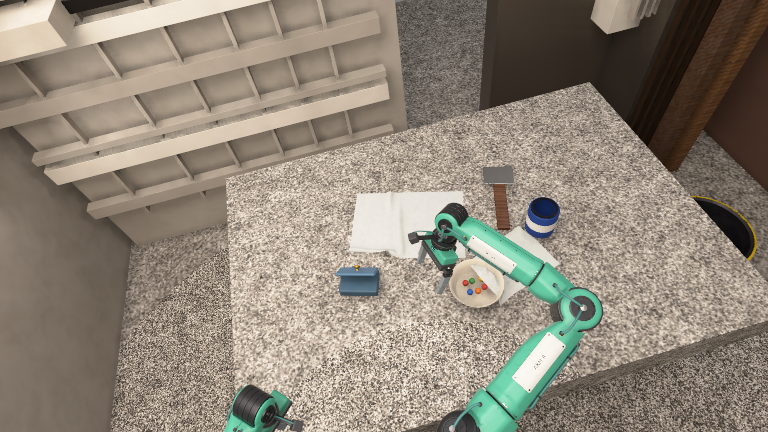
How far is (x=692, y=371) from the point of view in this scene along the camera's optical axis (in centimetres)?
205.7

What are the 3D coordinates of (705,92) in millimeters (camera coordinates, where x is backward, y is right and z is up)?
(-2308, 1677, 644)

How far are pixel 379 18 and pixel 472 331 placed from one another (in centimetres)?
146.6

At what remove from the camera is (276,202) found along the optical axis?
203.6 cm

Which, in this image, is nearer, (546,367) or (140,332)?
(546,367)

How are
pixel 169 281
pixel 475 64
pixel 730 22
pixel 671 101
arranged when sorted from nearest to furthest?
pixel 730 22 < pixel 671 101 < pixel 169 281 < pixel 475 64

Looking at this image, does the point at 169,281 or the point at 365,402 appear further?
the point at 169,281

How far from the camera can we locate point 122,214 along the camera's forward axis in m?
2.626

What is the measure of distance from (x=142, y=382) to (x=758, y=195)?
3.593m

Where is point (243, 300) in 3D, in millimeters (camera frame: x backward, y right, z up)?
(-1755, -557, -335)

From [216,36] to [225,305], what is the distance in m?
1.446

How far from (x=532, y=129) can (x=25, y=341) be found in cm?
241.4

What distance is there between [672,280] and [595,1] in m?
1.481

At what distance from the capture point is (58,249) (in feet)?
7.205

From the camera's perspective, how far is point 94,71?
1.939 metres

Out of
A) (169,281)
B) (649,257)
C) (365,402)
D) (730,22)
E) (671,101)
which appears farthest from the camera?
(169,281)

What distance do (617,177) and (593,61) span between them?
3.347ft

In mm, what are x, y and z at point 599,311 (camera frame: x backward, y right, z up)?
(-1016, 495, -219)

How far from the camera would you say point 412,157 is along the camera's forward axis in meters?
2.102

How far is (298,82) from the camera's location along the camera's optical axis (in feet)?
7.082

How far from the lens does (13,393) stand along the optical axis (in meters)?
1.724

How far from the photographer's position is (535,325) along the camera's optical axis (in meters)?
1.560

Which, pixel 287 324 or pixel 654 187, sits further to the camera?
pixel 654 187
